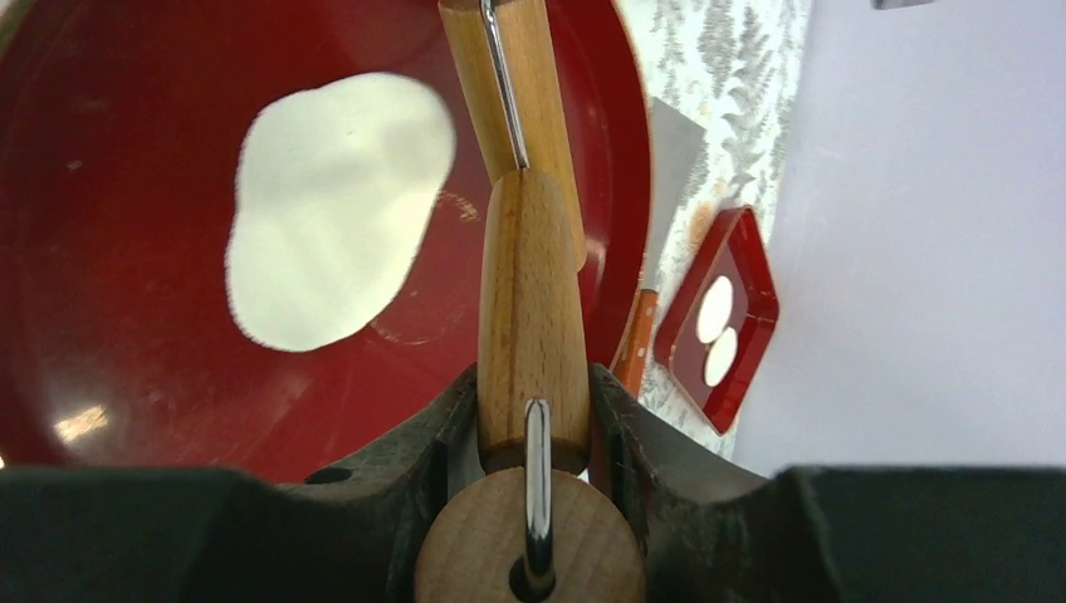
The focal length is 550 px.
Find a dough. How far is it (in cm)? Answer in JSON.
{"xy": [350, 143], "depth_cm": 20.1}
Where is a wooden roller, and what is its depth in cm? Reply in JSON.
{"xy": [531, 329], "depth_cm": 12.6}
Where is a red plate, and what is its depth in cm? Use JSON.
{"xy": [138, 81], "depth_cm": 15.1}
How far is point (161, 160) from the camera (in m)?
0.16
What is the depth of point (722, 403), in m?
0.60
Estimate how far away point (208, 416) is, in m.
0.19
